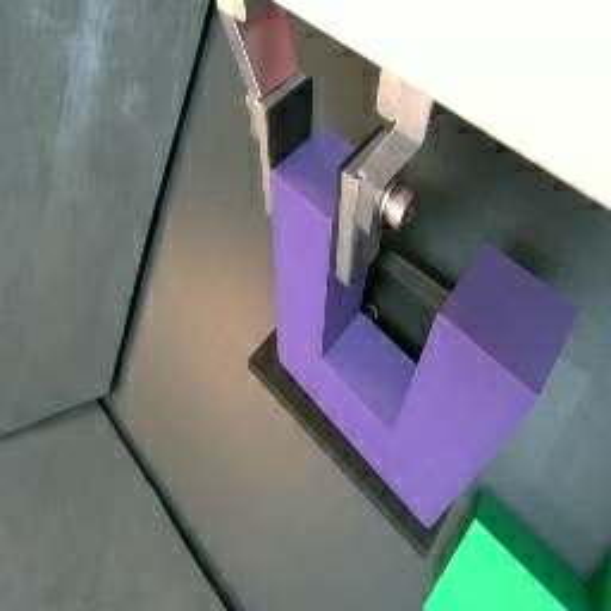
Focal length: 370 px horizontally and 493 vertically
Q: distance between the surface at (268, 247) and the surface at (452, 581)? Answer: 7.0 inches or so.
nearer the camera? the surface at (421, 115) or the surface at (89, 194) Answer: The surface at (421, 115) is closer.
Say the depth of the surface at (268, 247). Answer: Looks like 10.1 inches.
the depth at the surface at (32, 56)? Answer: Roughly 10.5 inches from the viewpoint.
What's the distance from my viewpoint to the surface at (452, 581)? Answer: It's roughly 6.7 inches from the lens.
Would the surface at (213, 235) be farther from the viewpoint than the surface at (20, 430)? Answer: no
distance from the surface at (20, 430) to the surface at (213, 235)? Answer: The distance is about 9.8 inches.
